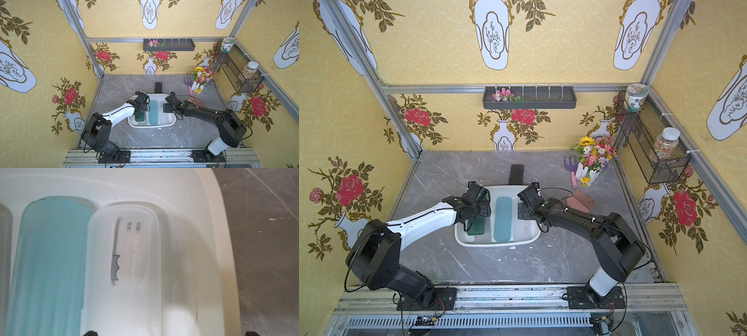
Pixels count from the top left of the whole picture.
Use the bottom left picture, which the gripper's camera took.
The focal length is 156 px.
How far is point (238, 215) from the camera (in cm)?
16.4
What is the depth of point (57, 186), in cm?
15.7
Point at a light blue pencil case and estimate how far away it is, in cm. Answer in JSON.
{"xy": [49, 268], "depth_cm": 15.9}
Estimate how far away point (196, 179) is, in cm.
9.4
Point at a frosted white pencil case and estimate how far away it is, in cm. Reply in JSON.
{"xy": [124, 291], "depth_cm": 15.2}
